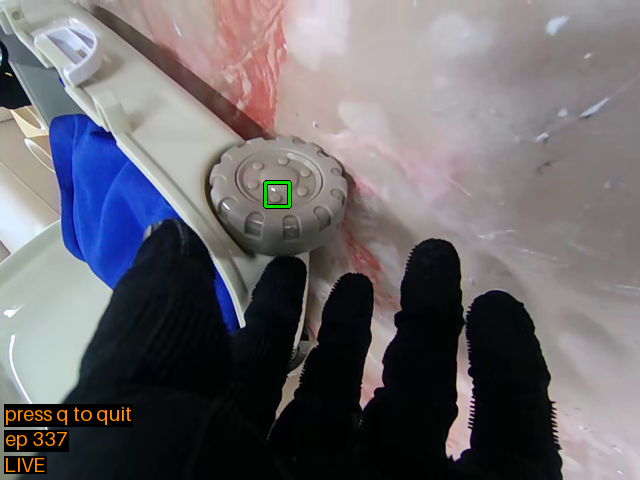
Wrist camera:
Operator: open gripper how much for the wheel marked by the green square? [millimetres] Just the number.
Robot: 56
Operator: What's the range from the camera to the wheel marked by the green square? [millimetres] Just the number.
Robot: 150
